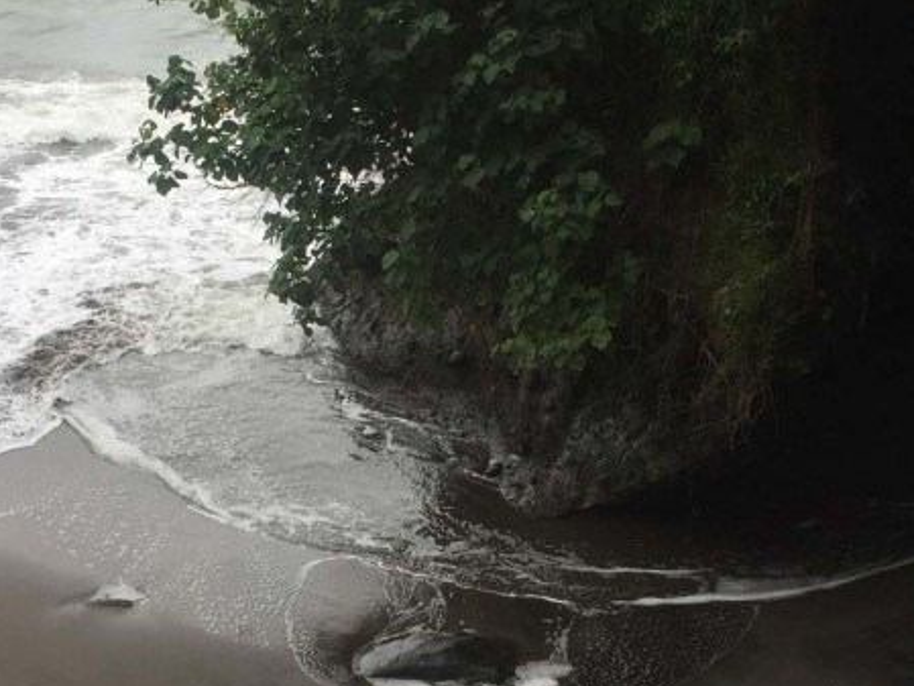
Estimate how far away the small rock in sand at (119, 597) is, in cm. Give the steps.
Edges: (87, 597), (145, 597)
Real size: about 34.0 cm
Apparent size = 145 - 87 = 58 px
Focal length: about 1150 px
Distance from the camera = focal length * real size / apparent size = 1150 * 34.0 / 58 = 674.1 cm
